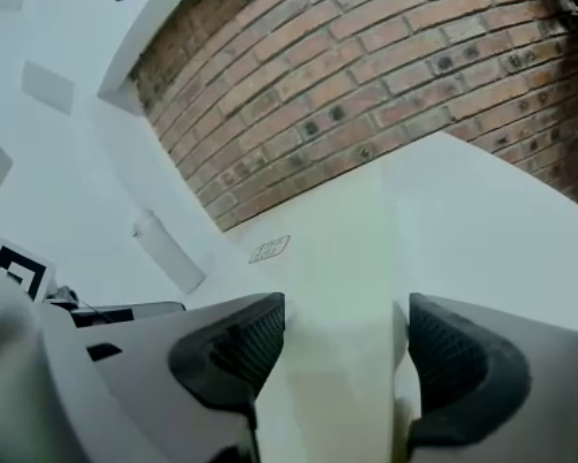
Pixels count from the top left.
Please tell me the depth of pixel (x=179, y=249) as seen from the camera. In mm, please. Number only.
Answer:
476
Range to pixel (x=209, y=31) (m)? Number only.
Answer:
0.426
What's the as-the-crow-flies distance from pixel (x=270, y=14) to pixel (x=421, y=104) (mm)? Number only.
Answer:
460
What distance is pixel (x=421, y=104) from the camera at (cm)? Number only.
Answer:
35.6
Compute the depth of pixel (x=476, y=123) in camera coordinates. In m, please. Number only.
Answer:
0.320
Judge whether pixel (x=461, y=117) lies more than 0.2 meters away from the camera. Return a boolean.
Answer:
True
